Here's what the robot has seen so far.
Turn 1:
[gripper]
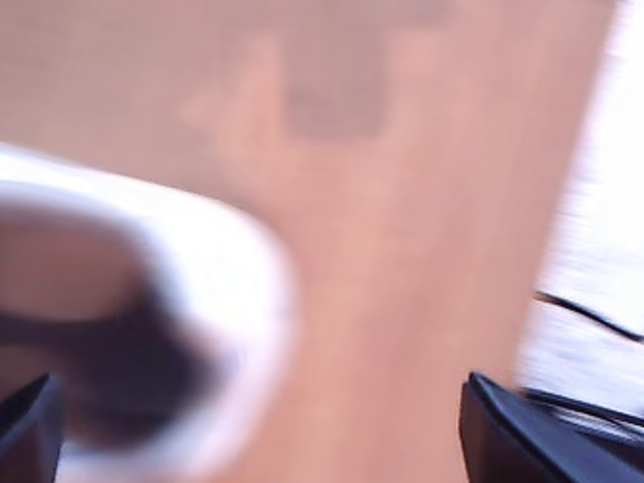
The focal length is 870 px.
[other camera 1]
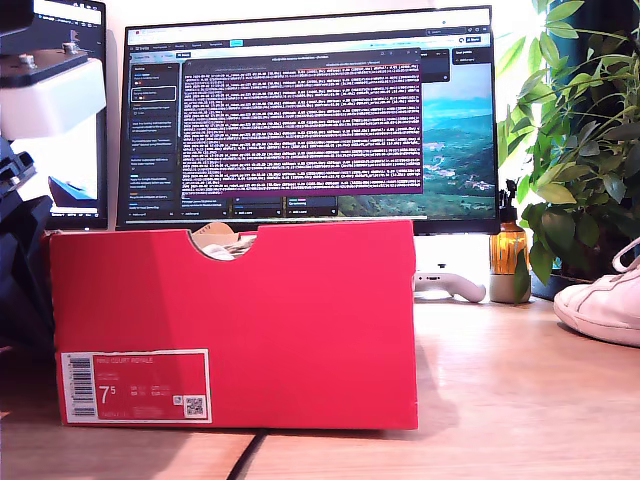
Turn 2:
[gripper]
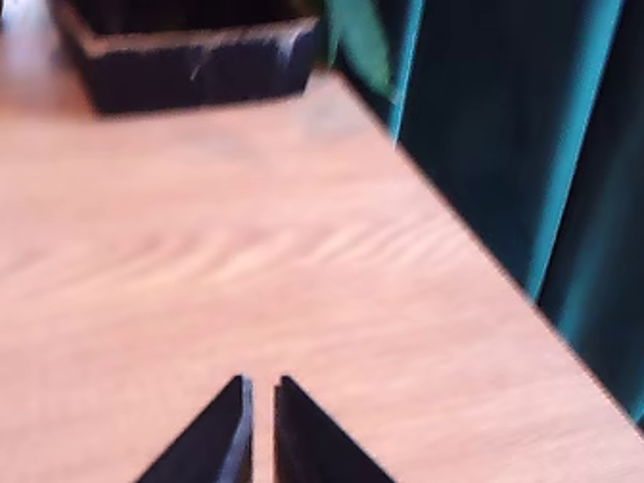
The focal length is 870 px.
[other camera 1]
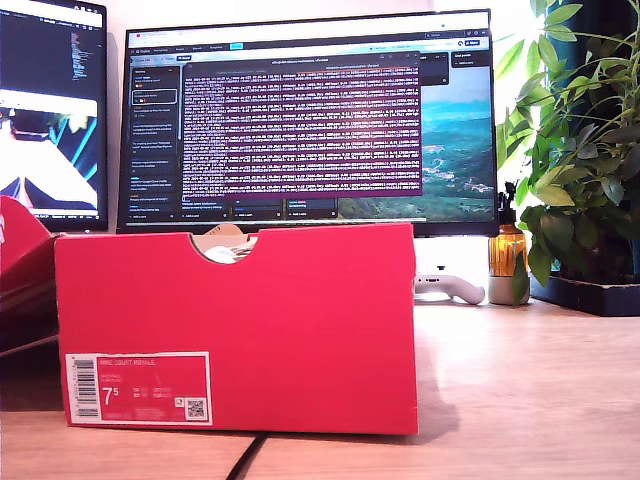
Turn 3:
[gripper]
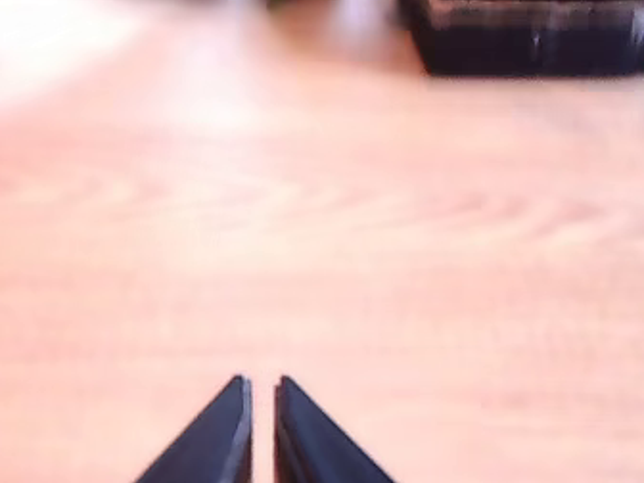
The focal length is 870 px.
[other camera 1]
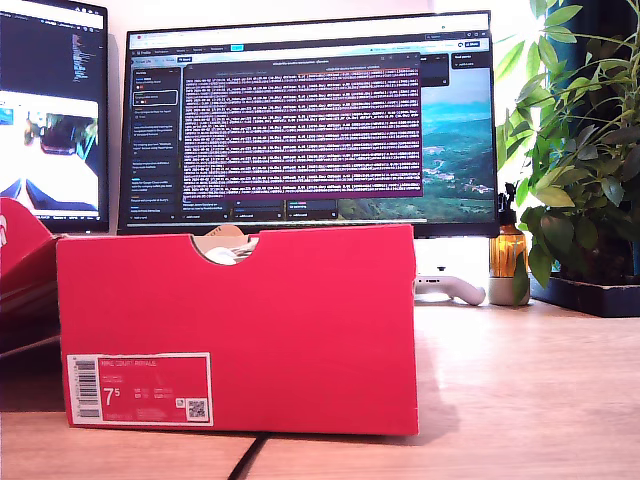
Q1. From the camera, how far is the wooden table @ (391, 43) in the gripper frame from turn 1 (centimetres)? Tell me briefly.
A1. About 28.6 centimeters.

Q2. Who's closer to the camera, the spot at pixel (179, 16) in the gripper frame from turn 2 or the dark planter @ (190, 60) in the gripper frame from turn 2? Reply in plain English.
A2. The dark planter @ (190, 60) in the gripper frame from turn 2, it seems.

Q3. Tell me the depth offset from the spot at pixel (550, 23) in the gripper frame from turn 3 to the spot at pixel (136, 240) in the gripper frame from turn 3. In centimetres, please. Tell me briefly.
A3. Looks like -9.4 centimeters.

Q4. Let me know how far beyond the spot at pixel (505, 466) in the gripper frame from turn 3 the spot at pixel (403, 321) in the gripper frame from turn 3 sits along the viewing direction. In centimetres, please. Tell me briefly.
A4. Roughly 4.4 centimeters farther from the camera.

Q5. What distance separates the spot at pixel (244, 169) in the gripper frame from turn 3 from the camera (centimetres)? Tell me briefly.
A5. Somewhere near 37.7 centimeters.

